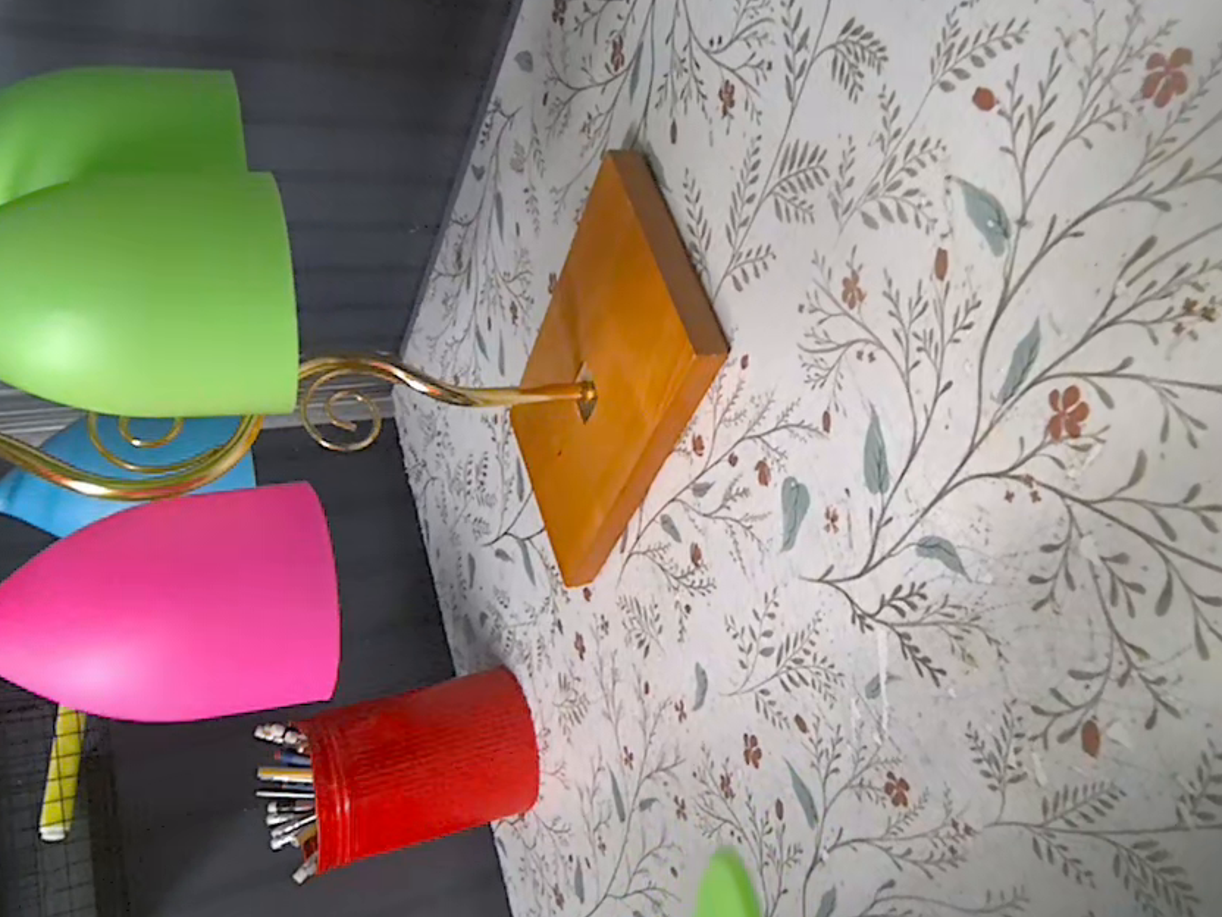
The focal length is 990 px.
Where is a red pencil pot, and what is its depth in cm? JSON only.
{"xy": [426, 764], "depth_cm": 68.3}
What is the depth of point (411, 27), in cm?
64.8
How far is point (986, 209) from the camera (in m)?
0.317
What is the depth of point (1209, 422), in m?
0.262
